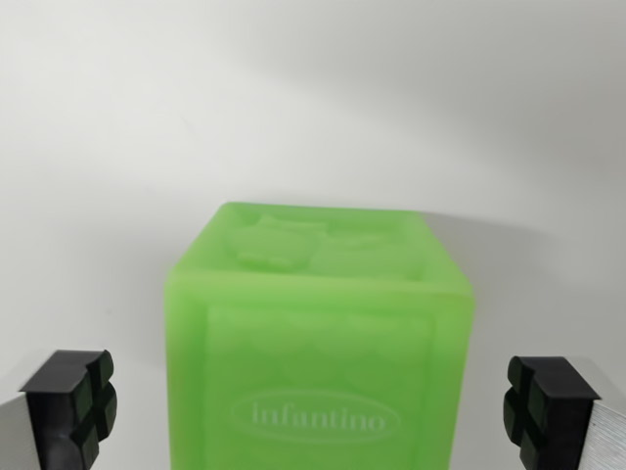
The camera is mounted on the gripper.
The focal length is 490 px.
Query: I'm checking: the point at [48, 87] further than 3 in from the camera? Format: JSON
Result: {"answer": true}
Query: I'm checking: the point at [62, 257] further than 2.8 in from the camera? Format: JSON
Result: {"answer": true}
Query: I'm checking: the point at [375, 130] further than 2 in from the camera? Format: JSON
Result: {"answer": true}
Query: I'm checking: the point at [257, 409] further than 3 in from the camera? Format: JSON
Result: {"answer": true}
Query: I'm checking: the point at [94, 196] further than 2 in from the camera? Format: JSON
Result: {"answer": true}
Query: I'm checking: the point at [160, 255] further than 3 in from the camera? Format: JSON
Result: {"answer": true}
